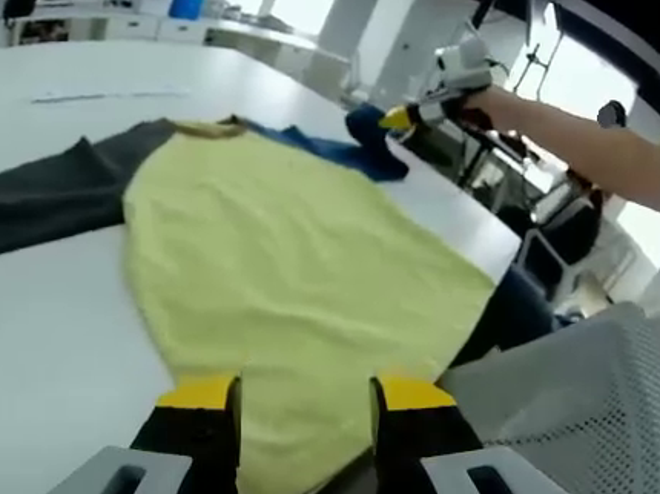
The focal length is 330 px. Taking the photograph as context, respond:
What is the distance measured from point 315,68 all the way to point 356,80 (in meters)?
0.48

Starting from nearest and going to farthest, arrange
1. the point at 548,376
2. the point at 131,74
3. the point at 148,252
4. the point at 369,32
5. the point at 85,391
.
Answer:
the point at 85,391
the point at 548,376
the point at 148,252
the point at 131,74
the point at 369,32

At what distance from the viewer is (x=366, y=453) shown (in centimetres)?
16.6

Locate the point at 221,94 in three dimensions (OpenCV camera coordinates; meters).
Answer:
(-0.208, -0.301, 0.564)

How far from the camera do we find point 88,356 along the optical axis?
0.14 meters

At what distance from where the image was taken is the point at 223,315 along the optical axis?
0.658 feet

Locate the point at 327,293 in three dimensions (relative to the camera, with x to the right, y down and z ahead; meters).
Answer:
(-0.002, 0.037, 0.259)

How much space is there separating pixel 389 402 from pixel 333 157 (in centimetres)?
43.9

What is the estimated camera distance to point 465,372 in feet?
0.76

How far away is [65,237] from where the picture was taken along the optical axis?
7.38 inches

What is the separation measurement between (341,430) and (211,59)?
3.281 ft

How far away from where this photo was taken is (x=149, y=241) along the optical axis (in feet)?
0.69

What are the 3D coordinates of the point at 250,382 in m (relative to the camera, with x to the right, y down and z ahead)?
(-0.045, 0.079, 0.173)

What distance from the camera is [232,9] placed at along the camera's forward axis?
3828 mm

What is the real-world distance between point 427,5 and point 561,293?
432.3cm

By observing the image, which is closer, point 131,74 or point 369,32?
point 131,74

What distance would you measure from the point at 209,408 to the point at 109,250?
0.569 ft

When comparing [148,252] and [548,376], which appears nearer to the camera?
[548,376]

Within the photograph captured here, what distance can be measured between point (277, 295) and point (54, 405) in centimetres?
16.9

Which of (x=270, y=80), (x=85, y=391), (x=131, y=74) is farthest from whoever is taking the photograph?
(x=270, y=80)

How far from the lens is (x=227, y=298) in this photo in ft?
0.70

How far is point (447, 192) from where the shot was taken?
0.61 m

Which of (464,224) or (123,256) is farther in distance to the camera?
(464,224)
